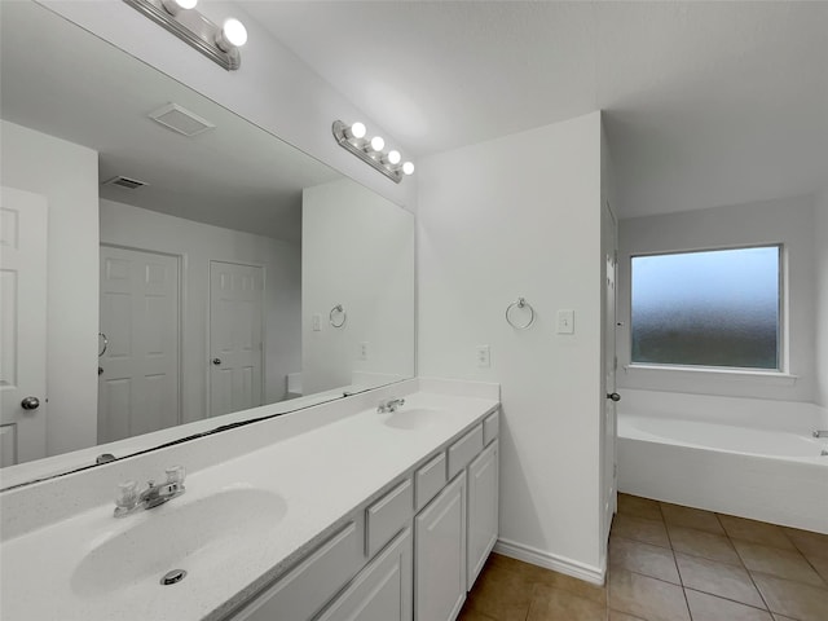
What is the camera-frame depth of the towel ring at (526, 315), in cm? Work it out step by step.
Edges: (519, 297), (519, 329)
Real span across the line of sight ≈ 17.4 cm
Span in the image = 329 − 297 = 32 px
Focal length ≈ 350 px
Depth = focal length × real span / span in the image = 350 × 17.4 / 32 = 190.3 cm
